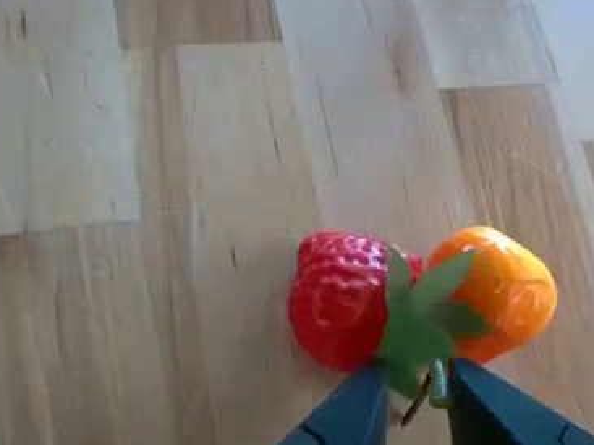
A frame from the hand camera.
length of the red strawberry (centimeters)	3.2
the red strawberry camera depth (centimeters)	11.4
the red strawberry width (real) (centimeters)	2.2
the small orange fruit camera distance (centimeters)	11.3
